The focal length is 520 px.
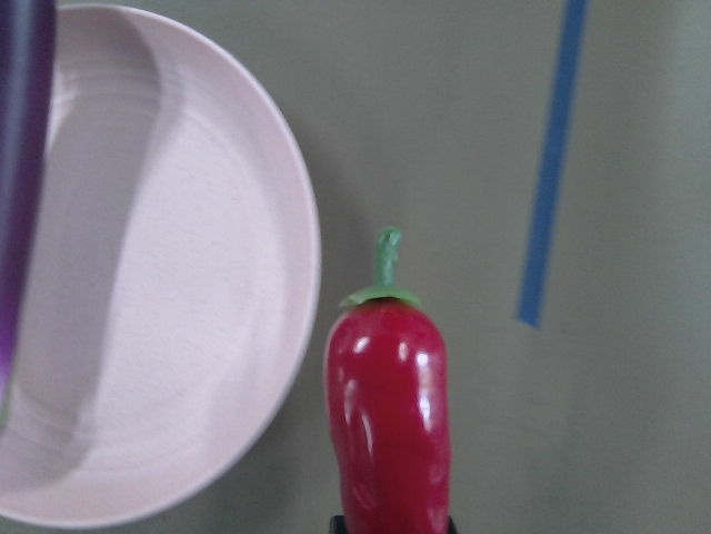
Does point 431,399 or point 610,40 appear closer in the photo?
point 431,399

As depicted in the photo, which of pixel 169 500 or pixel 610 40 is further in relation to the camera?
pixel 610 40

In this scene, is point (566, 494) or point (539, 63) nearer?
point (566, 494)

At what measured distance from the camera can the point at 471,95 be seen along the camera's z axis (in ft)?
0.794

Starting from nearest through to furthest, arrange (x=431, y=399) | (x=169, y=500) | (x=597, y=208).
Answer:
1. (x=431, y=399)
2. (x=169, y=500)
3. (x=597, y=208)

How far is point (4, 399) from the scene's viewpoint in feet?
0.751

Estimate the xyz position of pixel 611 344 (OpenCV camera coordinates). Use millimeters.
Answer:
(110, 32, 223)

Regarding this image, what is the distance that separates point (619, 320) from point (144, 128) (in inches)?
9.38

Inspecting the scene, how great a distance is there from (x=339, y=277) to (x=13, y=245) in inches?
5.59

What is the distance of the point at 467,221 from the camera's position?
23.5 centimetres

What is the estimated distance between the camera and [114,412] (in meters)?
0.240

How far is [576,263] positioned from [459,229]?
0.053m

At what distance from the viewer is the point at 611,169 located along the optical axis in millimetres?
231

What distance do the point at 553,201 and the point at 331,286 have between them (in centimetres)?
10.7

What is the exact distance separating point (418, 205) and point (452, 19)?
9.2cm

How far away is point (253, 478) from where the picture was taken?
0.767 feet

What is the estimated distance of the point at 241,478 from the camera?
23.5 centimetres

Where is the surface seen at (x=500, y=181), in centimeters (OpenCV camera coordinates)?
(6.6, -4.0, 23.6)

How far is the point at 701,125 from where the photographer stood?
0.751 feet

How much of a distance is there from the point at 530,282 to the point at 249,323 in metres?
0.127

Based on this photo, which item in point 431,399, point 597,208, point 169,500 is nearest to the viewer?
point 431,399

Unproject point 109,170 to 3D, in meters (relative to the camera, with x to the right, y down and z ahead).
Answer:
(-0.121, -0.049, 0.254)

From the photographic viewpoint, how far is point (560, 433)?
0.221 m
